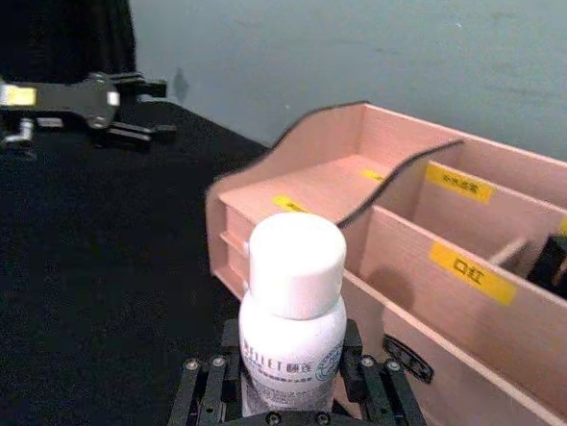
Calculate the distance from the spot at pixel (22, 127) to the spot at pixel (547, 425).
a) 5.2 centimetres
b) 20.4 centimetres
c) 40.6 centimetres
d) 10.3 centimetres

c

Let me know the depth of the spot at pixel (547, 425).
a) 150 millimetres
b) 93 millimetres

a

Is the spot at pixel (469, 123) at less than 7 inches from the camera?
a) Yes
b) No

b

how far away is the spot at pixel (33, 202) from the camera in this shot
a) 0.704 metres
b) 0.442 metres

b

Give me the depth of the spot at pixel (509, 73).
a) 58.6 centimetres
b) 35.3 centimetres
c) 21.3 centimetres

b

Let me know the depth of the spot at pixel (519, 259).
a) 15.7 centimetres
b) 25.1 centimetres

b

